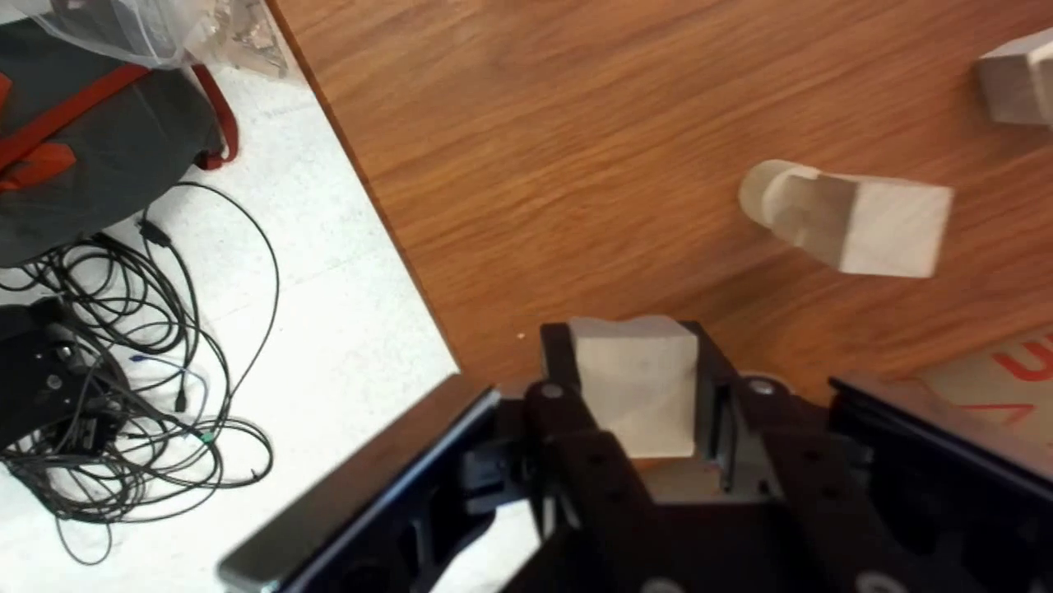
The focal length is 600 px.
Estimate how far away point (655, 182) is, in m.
0.279
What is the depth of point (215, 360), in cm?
109.5
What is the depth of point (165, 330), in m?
1.079
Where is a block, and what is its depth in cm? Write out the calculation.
Position in the image: (1014, 68)
Opposite edges: (1015, 39), (1015, 123)
Span in pixels = 123 - 39 = 84 px
Real span ~ 3.2 cm
Distance = focal length * real span / span in pixels = 600 * 3.2 / 84 = 22.9 cm
